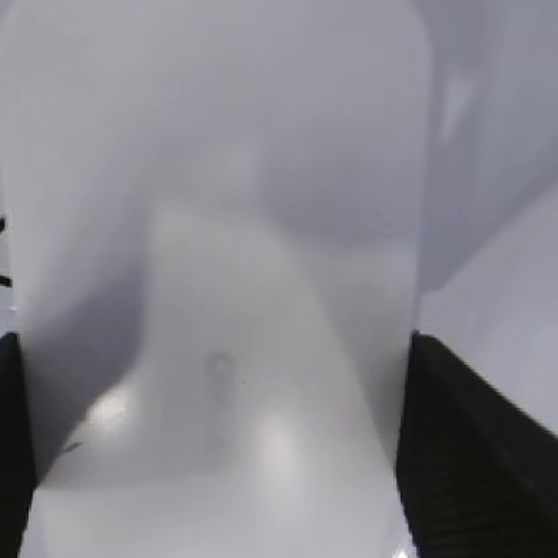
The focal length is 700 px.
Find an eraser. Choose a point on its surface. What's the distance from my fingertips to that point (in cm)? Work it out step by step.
Where the fingertips would meet: at (215, 375), depth ~ 12.1 cm
Eraser: at (211, 199), depth ~ 10.5 cm
Ahead = object depth - fingertip depth = 10.5 - 12.1 = -1.6 cm
Right of the fingertips ~ -0.1 cm
Down from the fingertips ~ -3.0 cm
Total distance = sqrt(ahead**2 + right**2 + down**2) = sqrt((-1.6)**2 + (-0.1)**2 + (-3.0)**2) = 3.4 cm
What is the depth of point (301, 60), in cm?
10.0
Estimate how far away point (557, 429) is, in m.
0.17
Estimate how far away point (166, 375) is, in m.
0.11
